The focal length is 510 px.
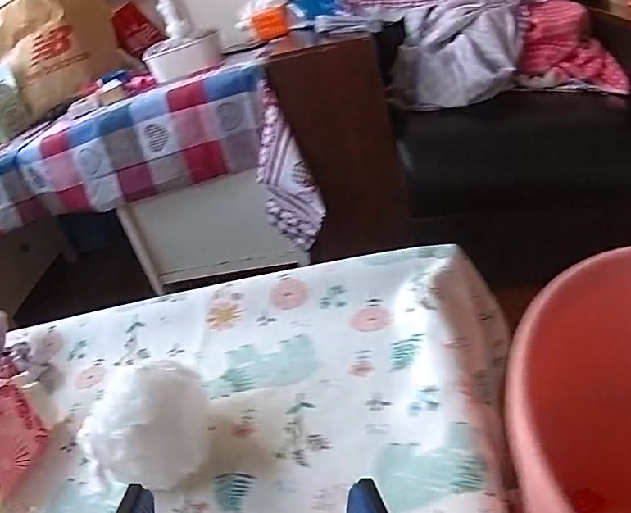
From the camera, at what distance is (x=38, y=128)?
1107mm

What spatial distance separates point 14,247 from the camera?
1.316 meters

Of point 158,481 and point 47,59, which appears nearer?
point 158,481

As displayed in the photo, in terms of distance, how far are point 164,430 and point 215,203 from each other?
853 mm

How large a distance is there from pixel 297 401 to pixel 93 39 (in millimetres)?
1296

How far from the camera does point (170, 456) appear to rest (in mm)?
209

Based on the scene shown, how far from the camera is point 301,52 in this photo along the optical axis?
0.803 metres

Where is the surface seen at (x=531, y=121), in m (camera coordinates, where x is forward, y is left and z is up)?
(0.855, -0.399, 0.264)

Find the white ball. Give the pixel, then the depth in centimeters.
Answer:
(148, 430), 20.5 centimeters

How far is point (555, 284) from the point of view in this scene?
0.721 ft

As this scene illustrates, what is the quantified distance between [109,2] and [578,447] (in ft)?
5.662

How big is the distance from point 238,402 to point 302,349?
0.156ft

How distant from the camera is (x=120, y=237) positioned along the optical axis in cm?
166.0

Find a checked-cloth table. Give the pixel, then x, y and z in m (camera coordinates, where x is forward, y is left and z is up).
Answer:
(125, 152), at (0.936, 0.363, 0.219)

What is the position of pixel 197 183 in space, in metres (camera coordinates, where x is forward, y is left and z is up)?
(0.986, 0.231, 0.151)

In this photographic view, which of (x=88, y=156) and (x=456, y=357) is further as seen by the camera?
(x=88, y=156)

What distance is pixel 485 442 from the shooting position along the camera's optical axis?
7.73 inches

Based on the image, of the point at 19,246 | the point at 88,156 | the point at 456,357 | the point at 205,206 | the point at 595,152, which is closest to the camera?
the point at 456,357

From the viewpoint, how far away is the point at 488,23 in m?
0.894

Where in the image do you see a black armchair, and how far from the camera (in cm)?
[525,152], 84.3 cm
